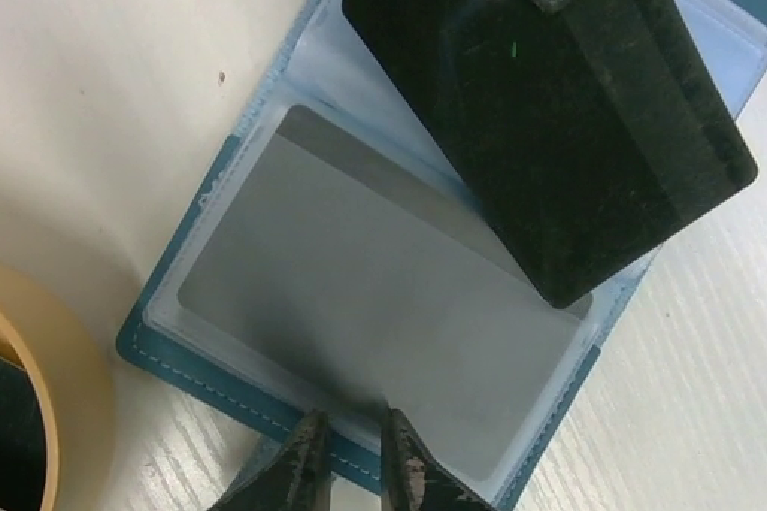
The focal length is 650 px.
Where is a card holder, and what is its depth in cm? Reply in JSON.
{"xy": [340, 299], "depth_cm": 14.9}
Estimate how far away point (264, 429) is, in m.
0.152
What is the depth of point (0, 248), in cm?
15.2
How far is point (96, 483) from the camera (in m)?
0.140
